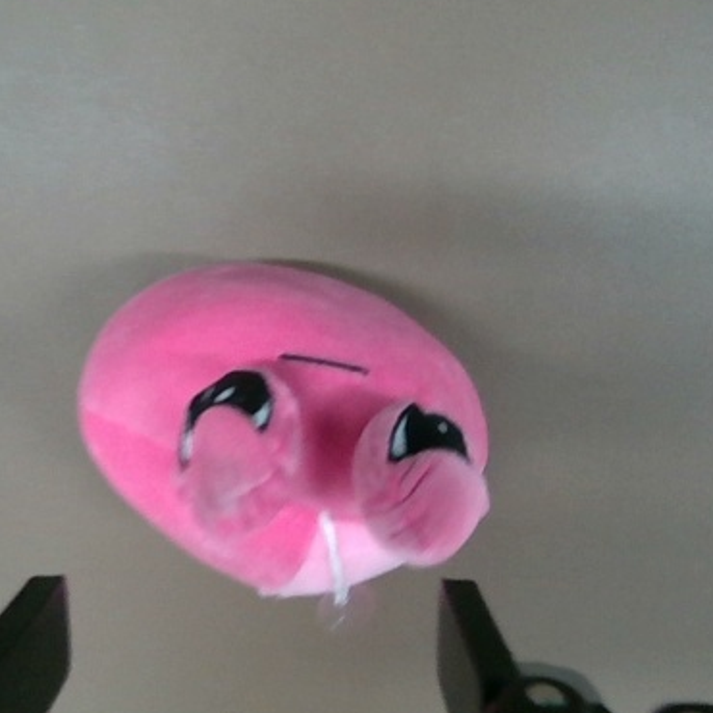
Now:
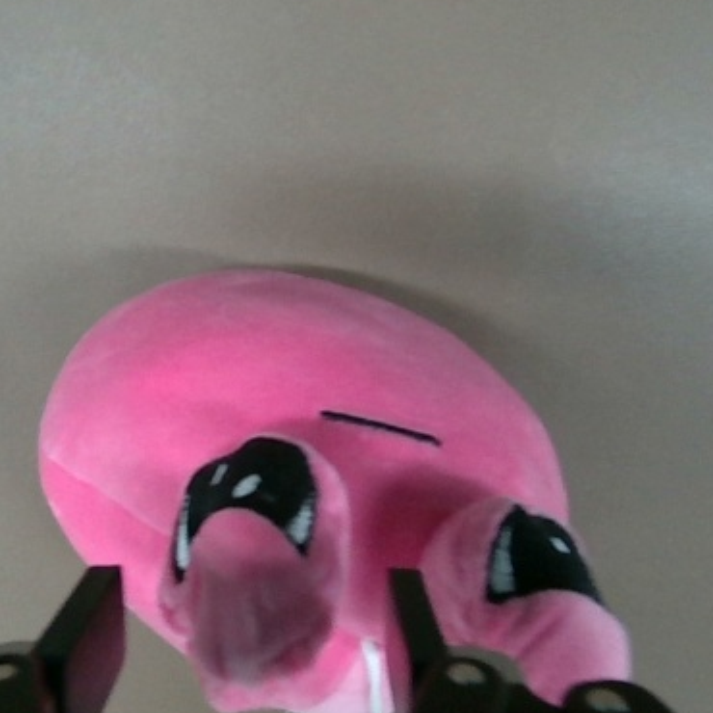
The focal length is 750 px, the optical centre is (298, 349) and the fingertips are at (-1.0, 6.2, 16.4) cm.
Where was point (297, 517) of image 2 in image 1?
[259, 411]
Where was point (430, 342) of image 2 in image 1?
[365, 304]
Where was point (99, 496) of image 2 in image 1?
[126, 431]
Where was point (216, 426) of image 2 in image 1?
[207, 370]
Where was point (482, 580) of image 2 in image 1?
[386, 450]
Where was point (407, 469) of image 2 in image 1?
[343, 390]
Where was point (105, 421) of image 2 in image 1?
[128, 376]
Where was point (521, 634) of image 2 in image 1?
[409, 481]
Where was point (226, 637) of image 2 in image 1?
[213, 485]
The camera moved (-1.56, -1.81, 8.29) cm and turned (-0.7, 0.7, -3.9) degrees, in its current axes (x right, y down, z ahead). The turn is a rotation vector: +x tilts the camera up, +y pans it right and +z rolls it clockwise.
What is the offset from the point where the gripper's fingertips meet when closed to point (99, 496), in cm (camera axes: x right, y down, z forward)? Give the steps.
Match in image 1: (126, 431)
Lens distortion: small
Without the rotation = (126, 431) rotated by (0.7, -0.7, 3.9) degrees = (112, 410)
Parallax in y = 410 − 496 = -86 px
Pixels from centre = 410 − 349 = 61 px
Depth = (focal length × move down − pixels from centre × move ahead) / parallax = (750 × (-1.81) − 61 × 8.29) / (-86) = (-1357.5 − 505.69) / (-86) = -1863.19 / (-86) = 21.7 cm
Right of the camera = (x − centre x) × depth / focal length = (99 − 298) × 21.7 / 750 = -5.8 cm
Down from the camera = (y − centre y) × depth / focal length = (496 − 349) × 21.7 / 750 = 4.3 cm
From the fingertips = (right, down, depth) − fingertips = (-5.8, 4.3, 21.7) − (-1.0, 6.2, 16.4) = (-4.8, -1.9, 5.3) cm
Between the fingers? no
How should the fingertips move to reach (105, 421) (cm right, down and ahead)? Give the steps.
Match in image 1: (128, 376)
Lens distortion: small
Without the rotation = (128, 376) rotated by (0.7, -0.7, 3.9) degrees = (117, 355)
Parallax in y = 355 − 421 = -66 px
Pixels from centre = 355 − 349 = 6 px
Depth = (focal length × move down − pixels from centre × move ahead) / parallax = (750 × (-1.81) − 6 × 8.29) / (-66) = (-1357.5 − 49.74) / (-66) = -1407.24 / (-66) = 21.3 cm
Right of the camera = (x − centre x) × depth / focal length = (105 − 298) × 21.3 / 750 = -5.5 cm
Down from the camera = (y − centre y) × depth / focal length = (421 − 349) × 21.3 / 750 = 2.0 cm
From the fingertips = (right, down, depth) − fingertips = (-5.5, 2.0, 21.3) − (-1.0, 6.2, 16.4) = (-4.5, -4.2, 4.9) cm
Between the fingers? no
